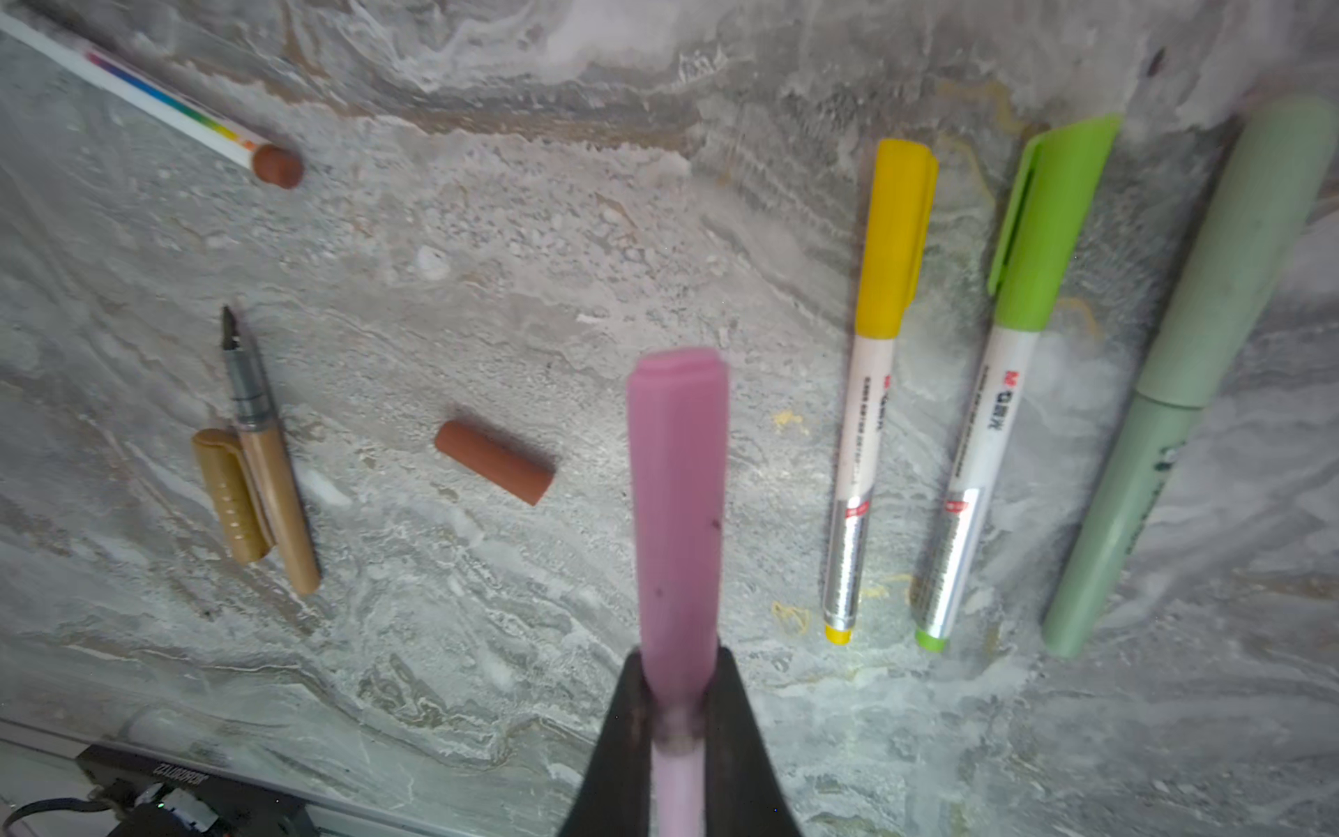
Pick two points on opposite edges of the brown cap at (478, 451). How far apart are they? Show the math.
Actual size ≈ 4.2 cm
Opposite edges: (440, 429), (545, 490)
Size in pixels = √((545 − 440)² + (490 − 429)²) = 121 px
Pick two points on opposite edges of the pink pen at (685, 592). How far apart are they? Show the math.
Actual size ≈ 1.2 cm
Opposite edges: (638, 592), (718, 592)
Size in pixels = 718 − 638 = 80 px
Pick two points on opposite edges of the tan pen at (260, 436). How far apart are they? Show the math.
Actual size ≈ 12.1 cm
Opposite edges: (223, 308), (306, 594)
Size in pixels = √((306 − 223)² + (594 − 308)²) = 298 px
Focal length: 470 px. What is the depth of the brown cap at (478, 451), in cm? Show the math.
Depth = focal length × actual size ÷ size in pixels = 470 × 4.2 ÷ 121 = 16.3 cm
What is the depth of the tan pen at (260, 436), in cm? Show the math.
Depth = focal length × actual size ÷ size in pixels = 470 × 12.1 ÷ 298 = 19.1 cm
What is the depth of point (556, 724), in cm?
22.4
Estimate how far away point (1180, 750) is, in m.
0.158
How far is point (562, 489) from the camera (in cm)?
17.1
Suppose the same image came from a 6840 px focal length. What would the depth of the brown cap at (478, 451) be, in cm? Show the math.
Depth = focal length × actual size ÷ size in pixels = 6840 × 4.2 ÷ 121 = 237.4 cm
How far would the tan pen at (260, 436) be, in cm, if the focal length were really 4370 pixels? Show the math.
Depth = focal length × actual size ÷ size in pixels = 4370 × 12.1 ÷ 298 = 177.4 cm
